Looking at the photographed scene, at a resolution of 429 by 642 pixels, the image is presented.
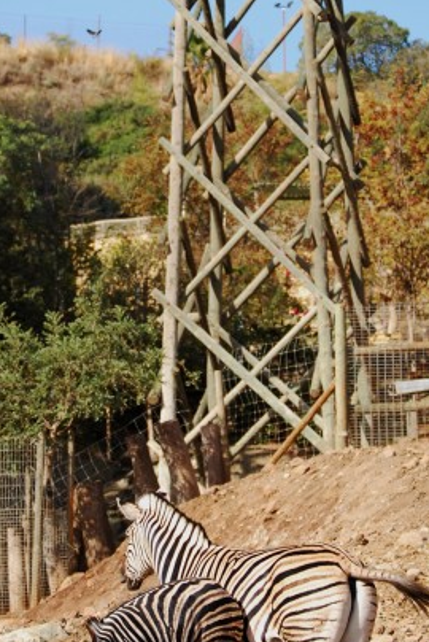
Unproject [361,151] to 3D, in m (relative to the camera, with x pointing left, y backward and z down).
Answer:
(-2.77, -33.80, -3.19)

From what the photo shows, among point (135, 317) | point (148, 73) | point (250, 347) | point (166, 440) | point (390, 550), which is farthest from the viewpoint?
point (148, 73)

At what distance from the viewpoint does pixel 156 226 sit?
34.1 meters

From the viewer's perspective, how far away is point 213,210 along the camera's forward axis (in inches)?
815

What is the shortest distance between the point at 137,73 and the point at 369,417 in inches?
2080

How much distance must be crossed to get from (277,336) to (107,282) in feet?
16.0

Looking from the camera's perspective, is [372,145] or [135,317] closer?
[135,317]

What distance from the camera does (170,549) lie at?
13.1 metres

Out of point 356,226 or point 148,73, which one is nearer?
point 356,226

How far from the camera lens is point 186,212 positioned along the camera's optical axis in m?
31.7

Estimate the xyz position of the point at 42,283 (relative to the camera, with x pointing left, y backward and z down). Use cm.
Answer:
(306, -3185, -66)

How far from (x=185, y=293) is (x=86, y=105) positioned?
47.9m

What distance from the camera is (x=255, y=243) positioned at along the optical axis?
3403cm

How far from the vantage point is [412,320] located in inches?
851

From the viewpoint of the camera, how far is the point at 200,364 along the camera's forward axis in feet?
84.4

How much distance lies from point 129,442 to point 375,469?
9.75ft

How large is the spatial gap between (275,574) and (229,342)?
8.62 metres

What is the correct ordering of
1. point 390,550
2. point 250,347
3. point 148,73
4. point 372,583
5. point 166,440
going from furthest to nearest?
point 148,73, point 250,347, point 166,440, point 390,550, point 372,583

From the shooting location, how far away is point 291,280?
32516 millimetres

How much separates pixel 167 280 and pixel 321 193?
1.97 meters

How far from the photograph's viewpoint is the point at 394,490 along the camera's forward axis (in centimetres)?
1666

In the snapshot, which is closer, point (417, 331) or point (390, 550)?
point (390, 550)

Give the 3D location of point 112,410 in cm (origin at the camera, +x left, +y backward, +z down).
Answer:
(137, -2410, 120)
